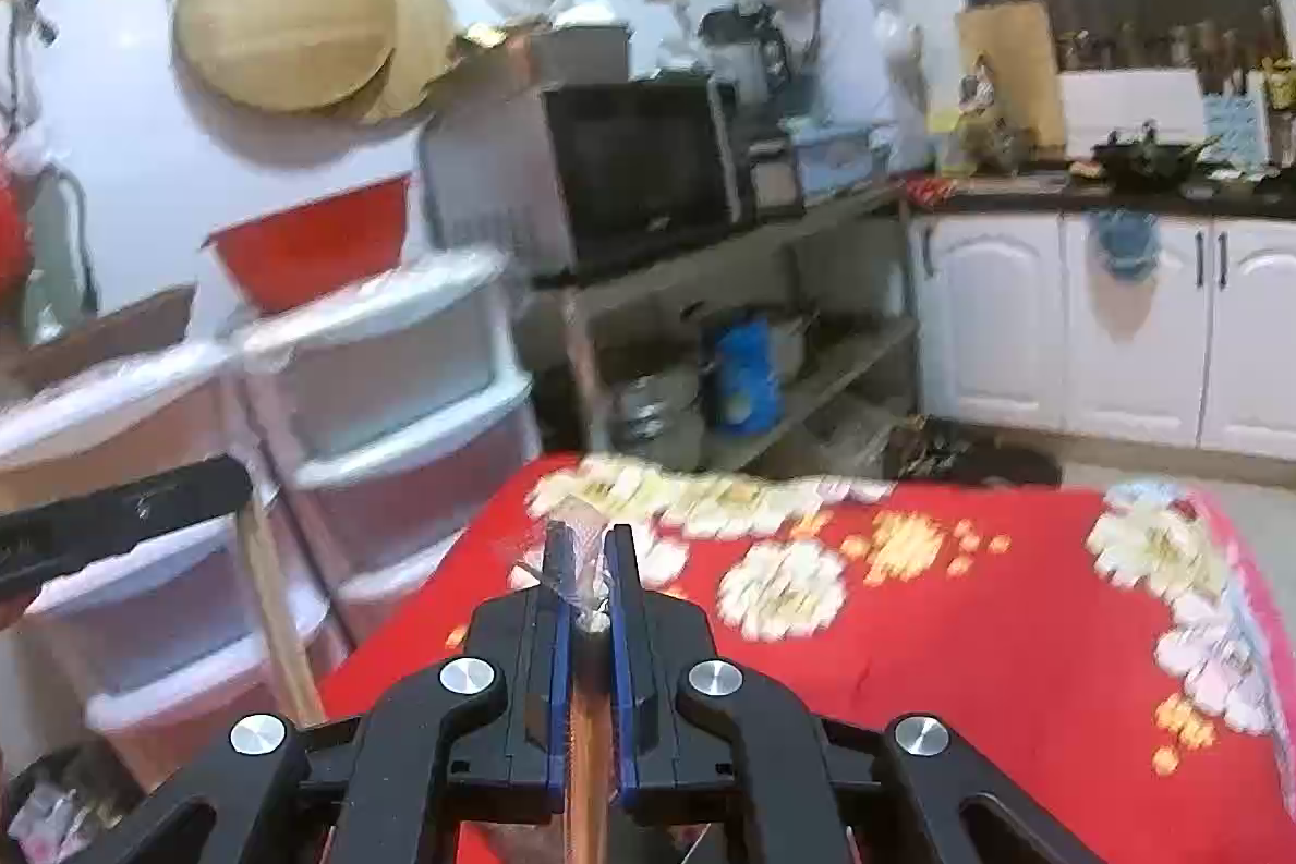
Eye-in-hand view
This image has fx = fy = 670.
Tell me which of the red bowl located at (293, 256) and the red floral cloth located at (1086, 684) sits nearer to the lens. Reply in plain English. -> The red floral cloth is closer.
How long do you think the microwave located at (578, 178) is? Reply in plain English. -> My estimate is 535 mm.
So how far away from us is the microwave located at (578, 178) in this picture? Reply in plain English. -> It's about 886 mm away.
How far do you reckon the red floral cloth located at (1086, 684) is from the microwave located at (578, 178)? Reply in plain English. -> ~819 mm
